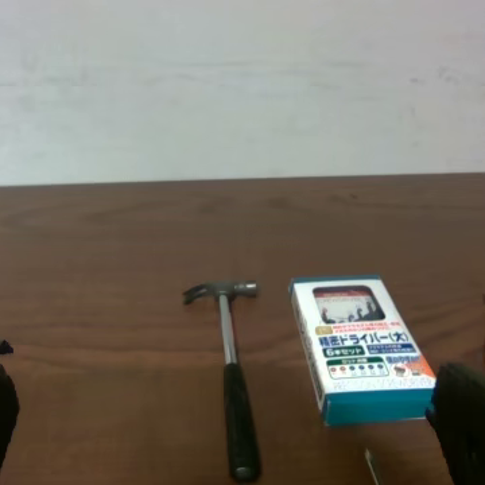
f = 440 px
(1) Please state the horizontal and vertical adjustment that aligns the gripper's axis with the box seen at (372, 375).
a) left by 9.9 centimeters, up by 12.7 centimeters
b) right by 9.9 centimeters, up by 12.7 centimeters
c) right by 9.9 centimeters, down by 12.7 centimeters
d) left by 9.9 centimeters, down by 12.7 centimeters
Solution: c
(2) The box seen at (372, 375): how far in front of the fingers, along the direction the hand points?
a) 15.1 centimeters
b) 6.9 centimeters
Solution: a
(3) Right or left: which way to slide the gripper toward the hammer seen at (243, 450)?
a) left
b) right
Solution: b
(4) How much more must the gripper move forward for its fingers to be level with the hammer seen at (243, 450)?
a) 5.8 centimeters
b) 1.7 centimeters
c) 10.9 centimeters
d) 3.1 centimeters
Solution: c
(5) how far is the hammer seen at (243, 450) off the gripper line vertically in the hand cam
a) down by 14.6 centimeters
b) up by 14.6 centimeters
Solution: a
